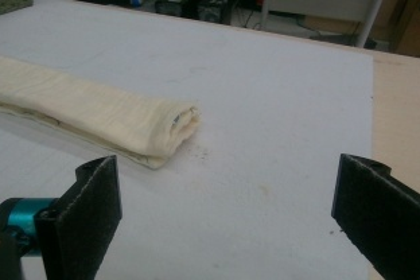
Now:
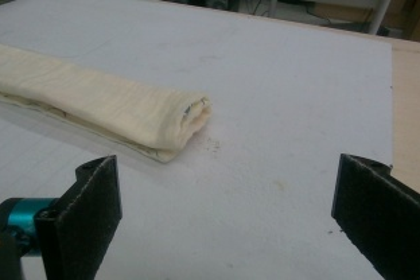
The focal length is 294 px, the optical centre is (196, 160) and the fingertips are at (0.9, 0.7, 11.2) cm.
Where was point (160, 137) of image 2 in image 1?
[150, 144]
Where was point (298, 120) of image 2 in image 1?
[283, 128]
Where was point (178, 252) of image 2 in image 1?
[166, 253]
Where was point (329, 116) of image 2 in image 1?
[312, 124]
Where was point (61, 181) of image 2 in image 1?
[54, 187]
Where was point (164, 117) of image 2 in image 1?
[155, 125]
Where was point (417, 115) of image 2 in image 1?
[396, 123]
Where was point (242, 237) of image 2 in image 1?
[228, 239]
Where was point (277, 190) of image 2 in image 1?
[262, 194]
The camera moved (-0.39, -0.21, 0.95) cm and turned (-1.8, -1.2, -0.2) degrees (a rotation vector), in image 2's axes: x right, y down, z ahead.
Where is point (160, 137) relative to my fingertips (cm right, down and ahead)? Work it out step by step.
Match in image 1: (150, 144)
Lens distortion: small
Without the rotation = (150, 144) rotated by (1.8, 1.2, 0.2) degrees = (156, 135)
Shift in x = 156 - 160 = -4 px, too small to triangulate
Depth: about 21.6 cm
Right of the camera = (x - centre x) * depth / focal length = (160 - 196) * 21.6 / 294 = -2.6 cm
Down from the camera = (y - centre y) * depth / focal length = (137 - 160) * 21.6 / 294 = -1.7 cm
Offset = (right, down, depth) - fingertips = (-2.6, -1.7, 21.6) - (0.9, 0.7, 11.2) = (-3.5, -2.4, 10.4) cm
Between the fingers? no
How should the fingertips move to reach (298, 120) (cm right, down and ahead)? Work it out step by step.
Match in image 1: (283, 128)
Lens distortion: small
Without the rotation = (283, 128) rotated by (1.8, 1.2, 0.2) degrees = (290, 119)
Shift in x = 290 - 298 = -8 px, too small to triangulate
Depth: about 25.6 cm
Right of the camera = (x - centre x) * depth / focal length = (298 - 196) * 25.6 / 294 = 8.9 cm
Down from the camera = (y - centre y) * depth / focal length = (120 - 160) * 25.6 / 294 = -3.5 cm
Offset = (right, down, depth) - fingertips = (8.9, -3.5, 25.6) - (0.9, 0.7, 11.2) = (8.0, -4.2, 14.4) cm
Between the fingers? no
